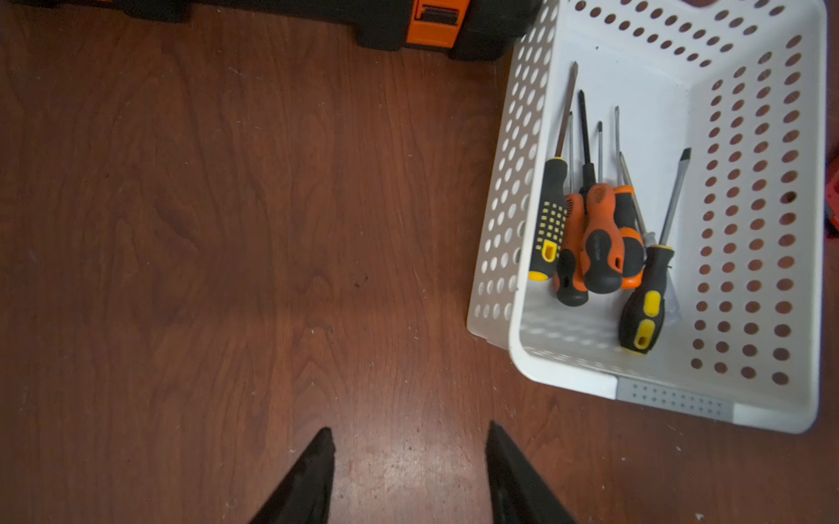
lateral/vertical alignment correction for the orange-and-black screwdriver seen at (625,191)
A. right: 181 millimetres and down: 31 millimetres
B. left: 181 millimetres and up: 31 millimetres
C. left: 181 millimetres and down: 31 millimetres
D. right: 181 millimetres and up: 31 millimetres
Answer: D
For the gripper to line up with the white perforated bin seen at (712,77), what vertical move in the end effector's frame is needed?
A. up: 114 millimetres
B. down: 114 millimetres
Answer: A
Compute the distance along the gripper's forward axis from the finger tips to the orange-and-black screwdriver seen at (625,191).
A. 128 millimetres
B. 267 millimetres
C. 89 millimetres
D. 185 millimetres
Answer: D
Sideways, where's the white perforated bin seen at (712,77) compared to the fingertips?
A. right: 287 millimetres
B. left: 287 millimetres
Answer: A
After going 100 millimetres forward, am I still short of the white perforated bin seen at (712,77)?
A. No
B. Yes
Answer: B
